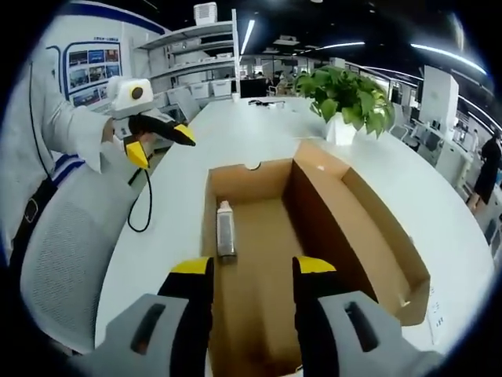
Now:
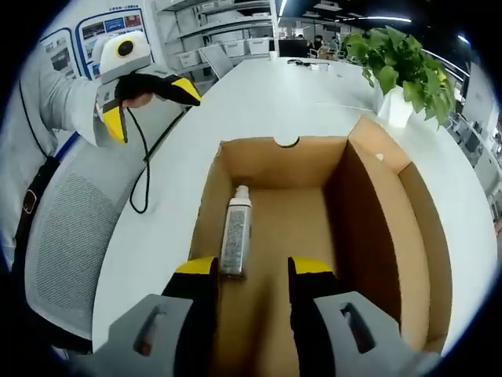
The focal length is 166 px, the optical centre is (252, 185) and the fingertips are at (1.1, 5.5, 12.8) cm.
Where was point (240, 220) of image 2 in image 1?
[227, 221]
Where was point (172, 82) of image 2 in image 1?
[174, 126]
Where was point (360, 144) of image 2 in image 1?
[303, 161]
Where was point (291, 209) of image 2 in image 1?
[261, 213]
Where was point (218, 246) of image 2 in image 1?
[213, 246]
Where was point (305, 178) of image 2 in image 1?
[269, 190]
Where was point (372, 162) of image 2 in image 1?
[314, 173]
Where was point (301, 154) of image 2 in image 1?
[263, 173]
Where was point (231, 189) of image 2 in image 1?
[217, 204]
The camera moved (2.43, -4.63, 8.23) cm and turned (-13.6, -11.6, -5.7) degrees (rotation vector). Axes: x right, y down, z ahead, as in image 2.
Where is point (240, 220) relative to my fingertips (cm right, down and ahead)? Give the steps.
Same point in image 1: (227, 221)
Lens distortion: small
Without the rotation = (227, 221) rotated by (13.6, 11.6, 5.7) degrees = (260, 180)
Shift in y = 180 - 220 = -40 px
Pixels from centre = 180 - 185 = -5 px
Depth = (focal length * move down - pixels from centre * move ahead) / shift = (166 * (-4.63) - (-5) * 8.23) / (-40) = (-768.58 - (-41.15)) / (-40) = -727.43 / (-40) = 18.2 cm
Right of the camera = (x - centre x) * depth / focal length = (240 - 252) * 18.2 / 166 = -1.3 cm
Down from the camera = (y - centre y) * depth / focal length = (220 - 185) * 18.2 / 166 = 3.8 cm
From the fingertips = (right, down, depth) - fingertips = (-1.3, 3.8, 18.2) - (1.1, 5.5, 12.8) = (-2.4, -1.7, 5.4) cm
Is that point where the fingertips would close? no
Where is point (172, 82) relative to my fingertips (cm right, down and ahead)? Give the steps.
Same point in image 1: (174, 126)
Lens distortion: too large to triangulate
Depth: about 14.8 cm
Right of the camera: about -9.2 cm
Down from the camera: about -12.0 cm
From the fingertips = (right, down, depth) - fingertips = (-9.2, -12.0, 14.8) - (1.1, 5.5, 12.8) = (-10.3, -17.5, 2.0) cm
Is that point where the fingertips would close? no
